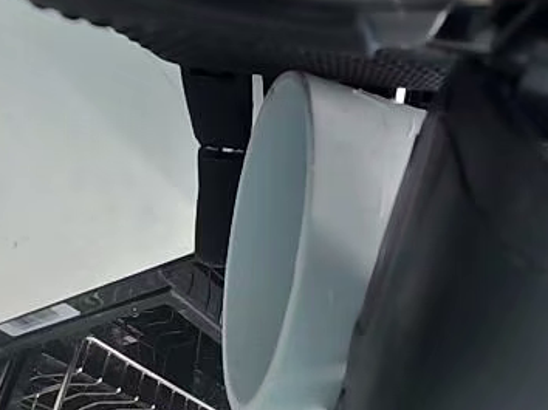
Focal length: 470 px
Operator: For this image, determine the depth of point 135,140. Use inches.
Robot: 8.9
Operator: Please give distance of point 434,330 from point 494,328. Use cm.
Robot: 0.8
